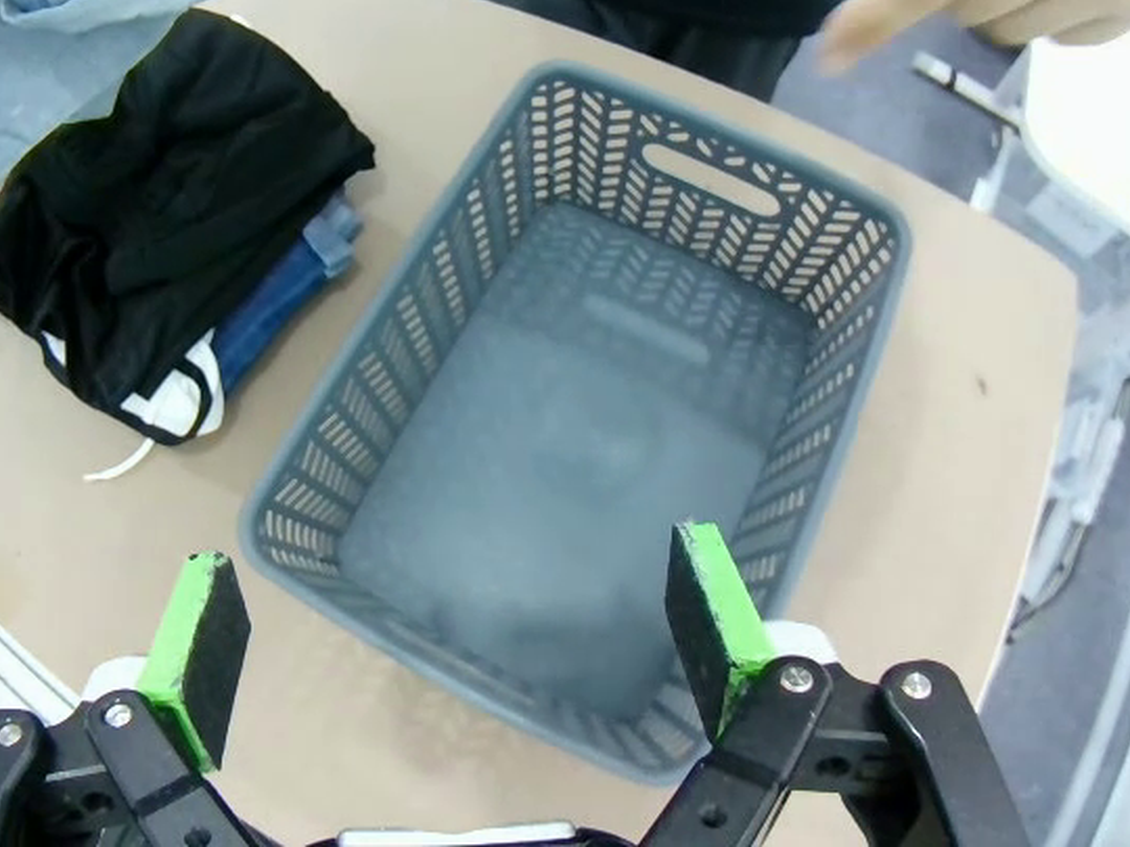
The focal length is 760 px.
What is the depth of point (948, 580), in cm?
40.1
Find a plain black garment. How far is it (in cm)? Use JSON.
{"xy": [139, 224], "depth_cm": 43.3}
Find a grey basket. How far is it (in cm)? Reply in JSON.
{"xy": [607, 354], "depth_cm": 46.1}
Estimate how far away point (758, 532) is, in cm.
36.8
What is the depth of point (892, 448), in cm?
43.4
